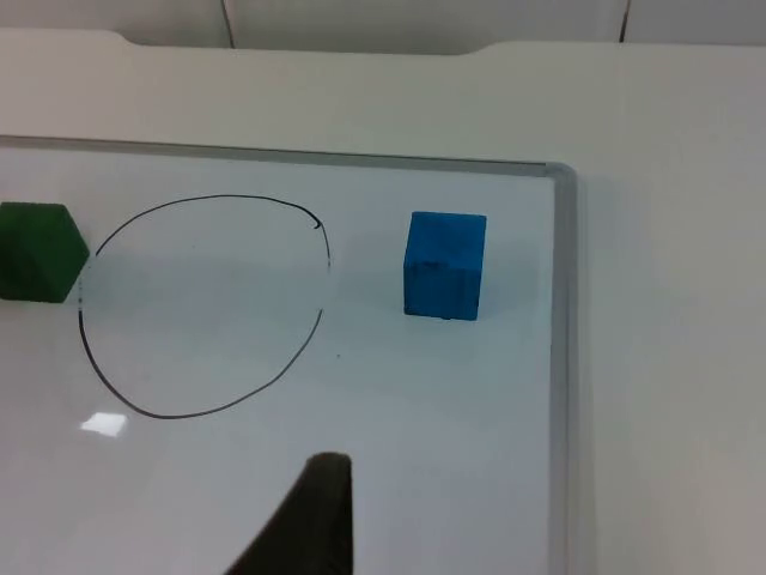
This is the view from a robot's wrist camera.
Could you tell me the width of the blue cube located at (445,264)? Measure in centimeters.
My estimate is 5 centimeters.
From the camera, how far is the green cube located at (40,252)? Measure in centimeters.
About 49 centimeters.
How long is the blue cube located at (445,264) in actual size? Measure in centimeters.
7 centimeters.
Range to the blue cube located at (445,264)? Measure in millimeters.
Around 442 millimeters.
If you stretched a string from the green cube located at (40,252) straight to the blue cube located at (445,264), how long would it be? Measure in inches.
They're about 11 inches apart.
